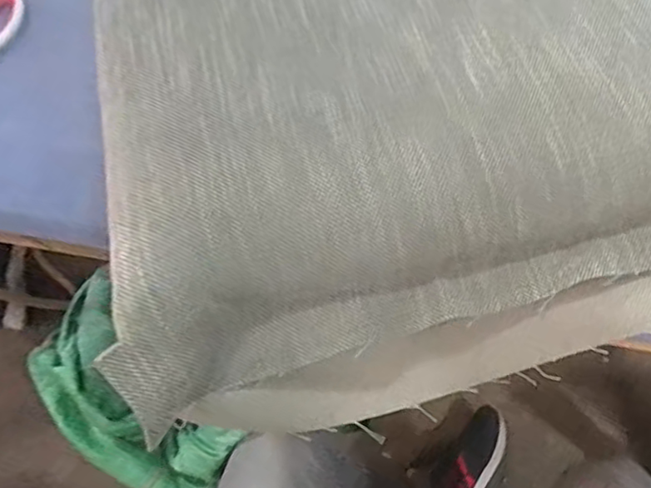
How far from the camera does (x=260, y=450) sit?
0.590m

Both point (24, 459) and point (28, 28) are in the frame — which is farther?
point (24, 459)

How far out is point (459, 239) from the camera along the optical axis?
1.151 feet

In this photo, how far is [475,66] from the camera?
1.301 feet

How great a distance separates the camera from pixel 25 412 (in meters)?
1.196

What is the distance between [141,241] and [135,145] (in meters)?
0.066

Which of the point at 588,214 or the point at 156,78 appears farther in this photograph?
the point at 156,78

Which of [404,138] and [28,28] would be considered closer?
[404,138]

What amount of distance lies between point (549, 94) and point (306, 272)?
19.0 centimetres

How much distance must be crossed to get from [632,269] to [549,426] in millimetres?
792

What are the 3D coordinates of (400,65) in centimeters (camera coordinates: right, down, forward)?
(5.1, -11.5, 40.3)

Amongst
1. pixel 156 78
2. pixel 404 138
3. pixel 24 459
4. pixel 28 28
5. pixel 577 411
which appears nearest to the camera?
pixel 404 138

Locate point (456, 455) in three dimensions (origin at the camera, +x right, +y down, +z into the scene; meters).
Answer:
(0.220, 0.356, 0.978)

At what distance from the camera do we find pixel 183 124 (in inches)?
15.05

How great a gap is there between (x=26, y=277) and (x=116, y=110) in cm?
105.1

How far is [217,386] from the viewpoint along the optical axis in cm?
35.7

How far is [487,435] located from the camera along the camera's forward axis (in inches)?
39.07

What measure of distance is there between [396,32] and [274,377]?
242mm

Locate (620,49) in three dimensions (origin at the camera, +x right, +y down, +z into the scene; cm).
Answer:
(19.7, -13.1, 38.7)

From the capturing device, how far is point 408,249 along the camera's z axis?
0.350 m

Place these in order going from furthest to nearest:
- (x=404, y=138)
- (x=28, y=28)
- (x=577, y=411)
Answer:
(x=577, y=411) → (x=28, y=28) → (x=404, y=138)

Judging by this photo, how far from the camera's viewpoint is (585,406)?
102.8 cm

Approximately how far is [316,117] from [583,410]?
88.7 cm
